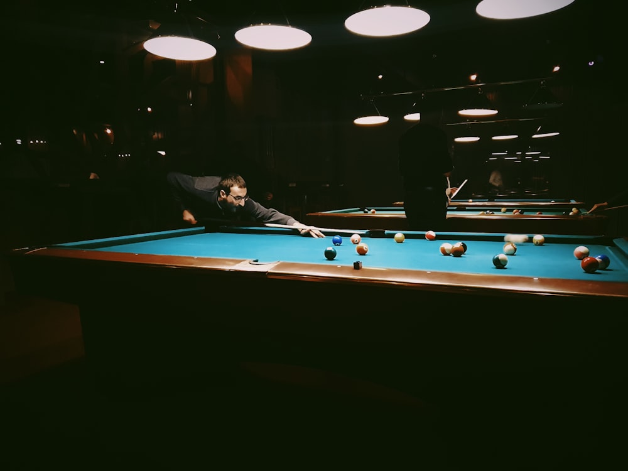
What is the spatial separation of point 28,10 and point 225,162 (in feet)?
9.37

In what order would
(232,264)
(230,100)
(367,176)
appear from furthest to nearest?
(367,176) > (230,100) > (232,264)

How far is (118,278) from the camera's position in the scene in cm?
182

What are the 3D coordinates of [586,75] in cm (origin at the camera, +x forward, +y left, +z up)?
(582, -384, 225)

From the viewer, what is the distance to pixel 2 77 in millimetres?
4836

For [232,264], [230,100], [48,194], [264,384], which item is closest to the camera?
[232,264]

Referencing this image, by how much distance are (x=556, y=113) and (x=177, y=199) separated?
737 centimetres

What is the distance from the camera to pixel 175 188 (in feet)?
13.3

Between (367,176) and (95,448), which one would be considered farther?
(367,176)

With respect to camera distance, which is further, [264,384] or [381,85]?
[381,85]

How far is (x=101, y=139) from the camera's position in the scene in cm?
540

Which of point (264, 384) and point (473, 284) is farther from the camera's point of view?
point (264, 384)

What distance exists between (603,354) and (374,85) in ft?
21.9

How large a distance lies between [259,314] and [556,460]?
3.51 ft

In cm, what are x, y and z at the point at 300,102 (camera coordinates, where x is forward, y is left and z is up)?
(901, 29, 290)

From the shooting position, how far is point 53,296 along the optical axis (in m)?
2.09

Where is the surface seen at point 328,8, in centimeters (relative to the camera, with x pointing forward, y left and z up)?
(455, -16, 249)

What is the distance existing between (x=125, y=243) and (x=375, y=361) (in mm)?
1685

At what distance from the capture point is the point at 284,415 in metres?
2.10

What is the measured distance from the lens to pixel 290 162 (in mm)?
8805

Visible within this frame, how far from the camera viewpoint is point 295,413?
2.12 meters

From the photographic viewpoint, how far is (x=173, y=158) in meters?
5.63

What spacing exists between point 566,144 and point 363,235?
23.3 ft
